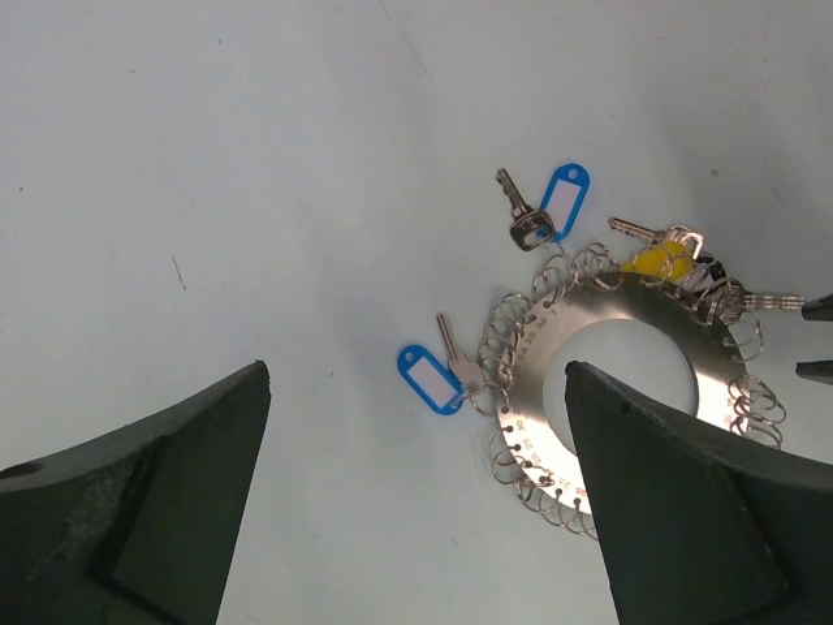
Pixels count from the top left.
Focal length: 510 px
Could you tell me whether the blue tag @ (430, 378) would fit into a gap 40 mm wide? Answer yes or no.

Yes.

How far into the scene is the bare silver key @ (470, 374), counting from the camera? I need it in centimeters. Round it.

30

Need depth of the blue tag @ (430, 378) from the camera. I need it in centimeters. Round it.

30

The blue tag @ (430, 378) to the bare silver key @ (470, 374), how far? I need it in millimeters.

24

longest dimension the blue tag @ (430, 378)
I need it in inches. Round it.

2

